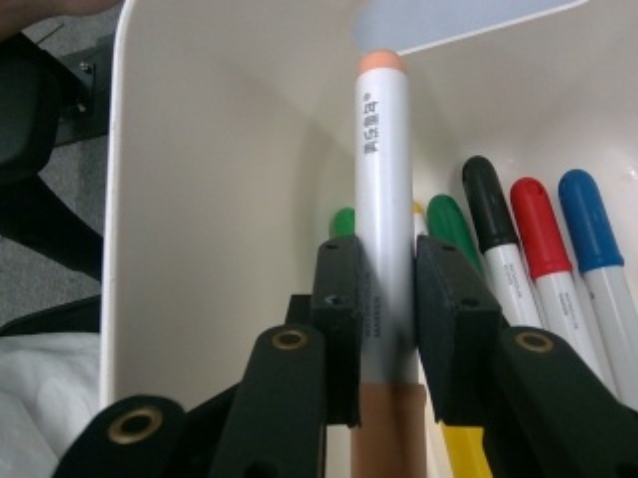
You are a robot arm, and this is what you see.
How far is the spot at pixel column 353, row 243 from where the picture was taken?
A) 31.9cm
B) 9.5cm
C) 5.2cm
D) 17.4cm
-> B) 9.5cm
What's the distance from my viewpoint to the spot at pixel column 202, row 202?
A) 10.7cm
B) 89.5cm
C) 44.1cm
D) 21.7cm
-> A) 10.7cm
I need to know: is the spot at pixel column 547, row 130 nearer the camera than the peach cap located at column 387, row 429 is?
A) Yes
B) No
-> B) No
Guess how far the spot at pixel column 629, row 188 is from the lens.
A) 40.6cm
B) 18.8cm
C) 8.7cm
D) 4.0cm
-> B) 18.8cm
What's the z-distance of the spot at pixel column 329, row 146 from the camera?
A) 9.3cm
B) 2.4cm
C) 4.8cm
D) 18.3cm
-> D) 18.3cm
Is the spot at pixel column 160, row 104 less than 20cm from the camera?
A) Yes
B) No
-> A) Yes
